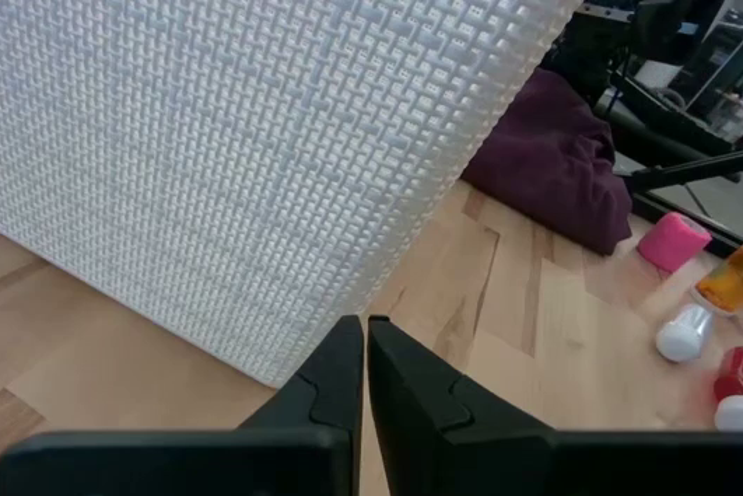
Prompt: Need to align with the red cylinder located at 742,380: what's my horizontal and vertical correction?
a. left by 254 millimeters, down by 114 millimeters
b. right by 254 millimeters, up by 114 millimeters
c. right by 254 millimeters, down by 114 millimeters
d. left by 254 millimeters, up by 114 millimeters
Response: c

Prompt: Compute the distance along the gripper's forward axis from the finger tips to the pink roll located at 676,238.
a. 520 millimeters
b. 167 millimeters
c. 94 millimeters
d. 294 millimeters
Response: d

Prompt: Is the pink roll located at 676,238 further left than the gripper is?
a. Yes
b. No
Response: b

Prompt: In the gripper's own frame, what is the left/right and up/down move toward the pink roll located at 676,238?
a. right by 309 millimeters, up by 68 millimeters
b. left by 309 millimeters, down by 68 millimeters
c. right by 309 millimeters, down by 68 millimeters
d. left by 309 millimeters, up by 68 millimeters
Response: c

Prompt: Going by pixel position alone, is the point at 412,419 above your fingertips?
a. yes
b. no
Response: b

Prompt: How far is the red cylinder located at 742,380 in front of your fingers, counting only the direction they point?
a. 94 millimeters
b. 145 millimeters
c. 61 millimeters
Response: b

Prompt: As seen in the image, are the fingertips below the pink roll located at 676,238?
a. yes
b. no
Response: a

